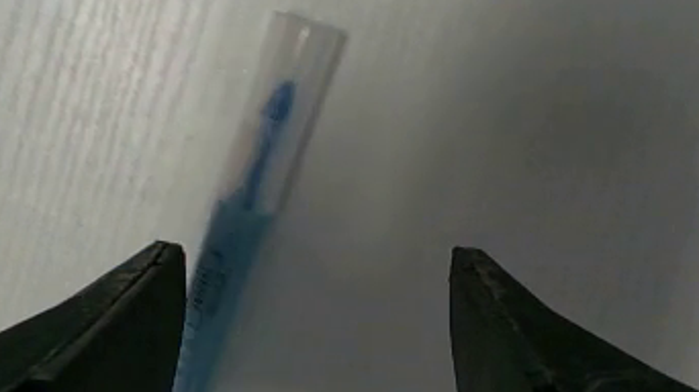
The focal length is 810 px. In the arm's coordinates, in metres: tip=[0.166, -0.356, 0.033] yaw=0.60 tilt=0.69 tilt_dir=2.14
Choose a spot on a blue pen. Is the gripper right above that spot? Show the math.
Blue pen: at (301, 56)
Going straight down, the gripper lands at: (315, 235)
Error right in the picture ≈ -0.002 m
Error up in the picture ≈ 0.038 m
Picture right, in the arm's axes = (cos(yaw), sin(yaw)) = (cos(0.60), sin(0.60)) = (0.825, 0.565)
Picture up, in the arm's axes = (-sin(yaw), cos(yaw)) = (-0.565, 0.825)
Move = error right × picture right + error up × picture up = -0.002 × (0.825, 0.565) + 0.038 × (-0.565, 0.825) = (-0.023, 0.030) m
Goal = tip + move = (0.166, -0.356) + (-0.023, 0.030) = (0.143, -0.326) m
Length of the move = √((-0.023)² + 0.030²) = 0.038 m
Lined up (within 0.02 m)? 0.038 ≥ 0.02, so no
